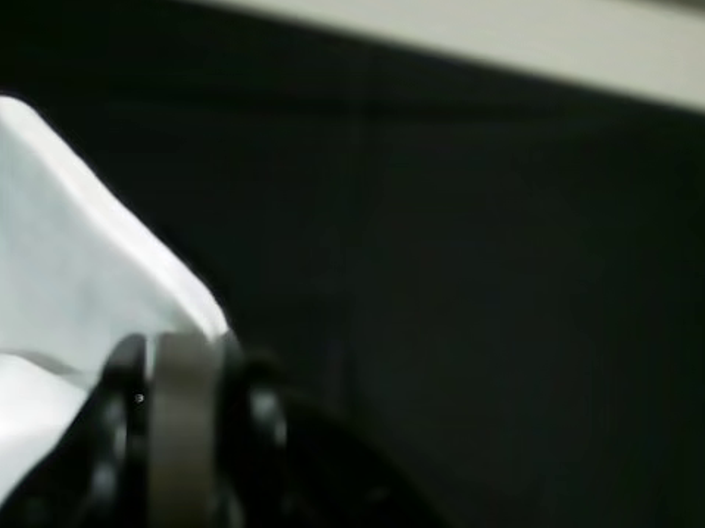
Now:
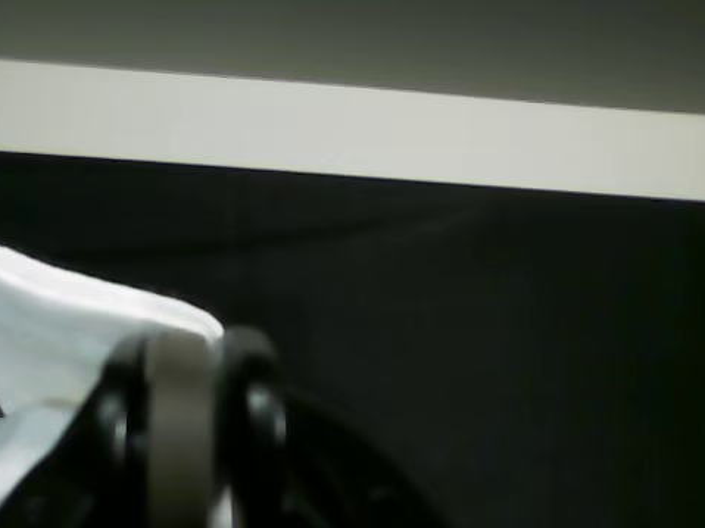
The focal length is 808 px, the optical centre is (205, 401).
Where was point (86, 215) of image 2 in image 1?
[211, 58]
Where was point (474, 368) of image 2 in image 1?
[592, 272]
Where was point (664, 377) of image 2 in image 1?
out of view
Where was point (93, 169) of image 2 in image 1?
[225, 14]
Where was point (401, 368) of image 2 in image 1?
[516, 259]
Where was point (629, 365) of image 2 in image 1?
out of view
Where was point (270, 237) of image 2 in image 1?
[398, 109]
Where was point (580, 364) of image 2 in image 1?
[704, 286]
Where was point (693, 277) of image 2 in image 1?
out of view
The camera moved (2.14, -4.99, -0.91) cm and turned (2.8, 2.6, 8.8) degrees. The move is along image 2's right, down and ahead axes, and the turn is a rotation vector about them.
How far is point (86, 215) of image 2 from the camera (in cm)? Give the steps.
Match in image 1: (211, 58)
Lens distortion: small
Corrected for the turn = (211, 58) rotated by (-2.8, -2.6, -8.8) degrees = (126, 109)
Shift in y = 109 − 215 = -106 px
Pixels from centre = 109 − 401 = -292 px
Depth = (focal length × move down − pixels from centre × move ahead) / shift = (808 × (-4.99) − (-292) × (-0.91)) / (-106) = (-4031.92 − 265.72) / (-106) = -4297.64 / (-106) = 40.5 cm
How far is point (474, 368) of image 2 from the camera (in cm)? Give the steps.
Match in image 1: (592, 272)
Lens distortion: small
Corrected for the turn = (592, 272) rotated by (-2.8, -2.6, -8.8) degrees = (525, 261)
Shift in y = 261 − 368 = -107 px
Pixels from centre = 261 − 401 = -140 px
Depth = (focal length × move down − pixels from centre × move ahead) / shift = (808 × (-4.99) − (-140) × (-0.91)) / (-107) = (-4031.92 − 127.4) / (-107) = -4159.32 / (-107) = 38.9 cm
